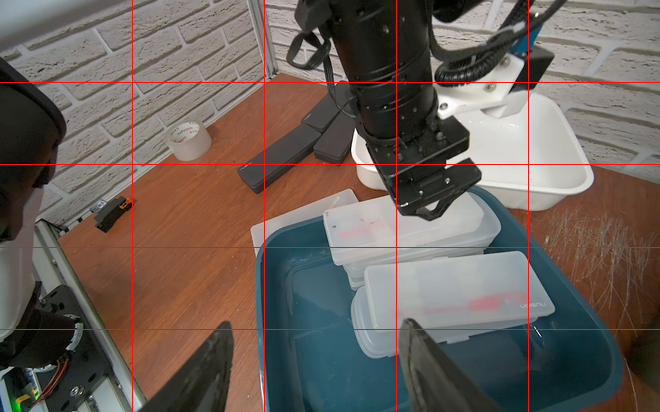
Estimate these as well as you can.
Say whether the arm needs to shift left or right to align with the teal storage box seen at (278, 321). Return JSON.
{"value": "left"}
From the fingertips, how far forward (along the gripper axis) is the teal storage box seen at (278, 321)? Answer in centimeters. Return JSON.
{"value_cm": 15.0}
